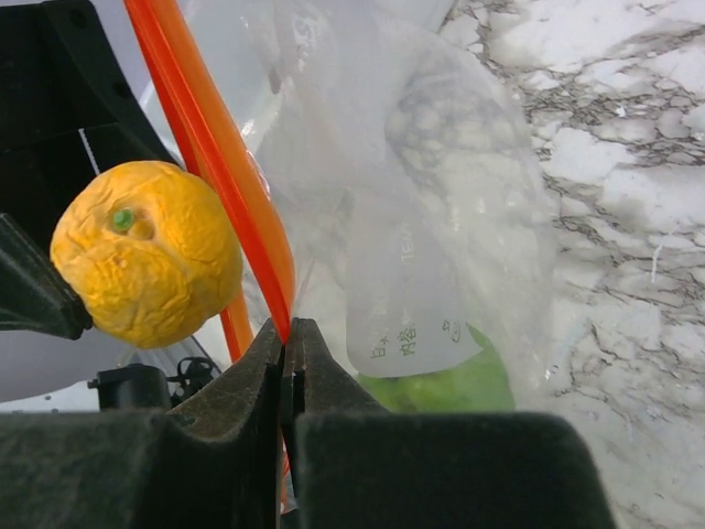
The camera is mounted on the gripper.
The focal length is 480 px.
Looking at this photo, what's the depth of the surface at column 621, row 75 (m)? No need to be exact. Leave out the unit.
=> 0.38
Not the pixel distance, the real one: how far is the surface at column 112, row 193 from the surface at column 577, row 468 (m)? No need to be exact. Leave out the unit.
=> 0.14
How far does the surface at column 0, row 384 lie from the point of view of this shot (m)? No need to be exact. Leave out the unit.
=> 0.64
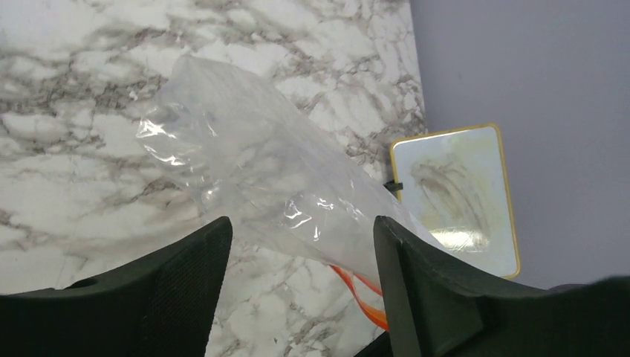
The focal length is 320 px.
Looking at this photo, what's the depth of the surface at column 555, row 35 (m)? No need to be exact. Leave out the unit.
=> 0.62
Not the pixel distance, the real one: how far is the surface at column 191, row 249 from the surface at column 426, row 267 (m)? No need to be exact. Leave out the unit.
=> 0.07
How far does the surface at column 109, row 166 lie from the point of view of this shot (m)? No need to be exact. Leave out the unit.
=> 0.30
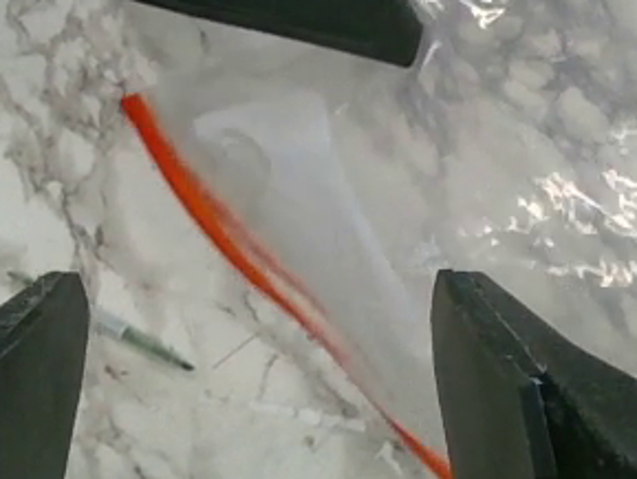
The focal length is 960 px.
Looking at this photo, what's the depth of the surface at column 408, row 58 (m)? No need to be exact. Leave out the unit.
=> 0.28
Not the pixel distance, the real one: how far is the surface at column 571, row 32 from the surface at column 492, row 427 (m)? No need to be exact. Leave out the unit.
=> 0.48
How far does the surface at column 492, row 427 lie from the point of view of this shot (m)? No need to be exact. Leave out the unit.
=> 0.11
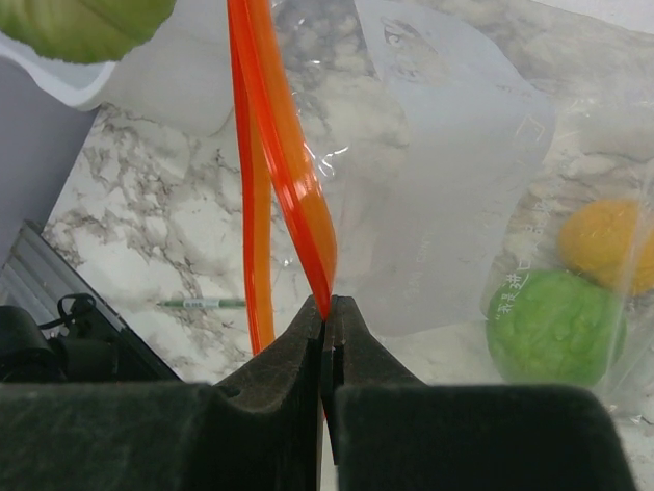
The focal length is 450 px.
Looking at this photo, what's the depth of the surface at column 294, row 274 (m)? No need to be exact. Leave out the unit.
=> 0.41
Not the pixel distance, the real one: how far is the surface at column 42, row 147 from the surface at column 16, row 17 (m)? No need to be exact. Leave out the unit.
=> 0.52
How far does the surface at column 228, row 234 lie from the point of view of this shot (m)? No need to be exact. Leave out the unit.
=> 0.46
